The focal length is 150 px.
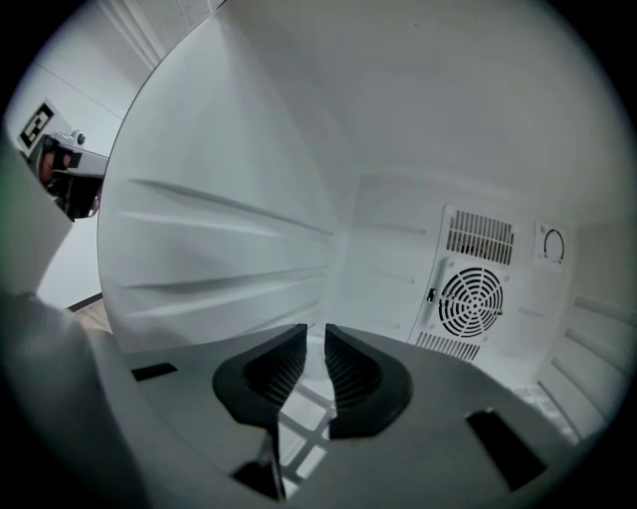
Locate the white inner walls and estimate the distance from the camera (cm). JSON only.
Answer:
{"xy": [249, 198], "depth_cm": 7.7}

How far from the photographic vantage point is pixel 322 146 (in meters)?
0.117

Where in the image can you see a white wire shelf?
(305,426)

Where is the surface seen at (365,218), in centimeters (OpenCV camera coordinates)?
(5.9, -4.3, 18.3)

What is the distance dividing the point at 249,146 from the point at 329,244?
0.426ft

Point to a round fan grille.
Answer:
[470,302]

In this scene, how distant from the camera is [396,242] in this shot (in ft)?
0.544

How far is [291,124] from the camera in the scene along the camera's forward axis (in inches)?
3.29

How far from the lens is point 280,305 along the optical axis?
0.402 feet

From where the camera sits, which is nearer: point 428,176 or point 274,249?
point 274,249

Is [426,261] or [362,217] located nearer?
[426,261]

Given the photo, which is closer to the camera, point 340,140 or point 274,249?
point 274,249

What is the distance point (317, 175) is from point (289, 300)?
0.378 ft

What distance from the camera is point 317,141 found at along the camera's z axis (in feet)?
0.358

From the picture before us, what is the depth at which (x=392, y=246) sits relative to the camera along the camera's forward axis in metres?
0.168

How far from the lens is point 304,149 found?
3.98 inches

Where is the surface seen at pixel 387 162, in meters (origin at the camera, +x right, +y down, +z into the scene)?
(0.078, -0.102, 0.148)

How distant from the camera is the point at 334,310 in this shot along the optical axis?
0.199 metres

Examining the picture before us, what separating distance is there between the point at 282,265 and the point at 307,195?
6.1 cm

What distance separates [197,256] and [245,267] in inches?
1.17
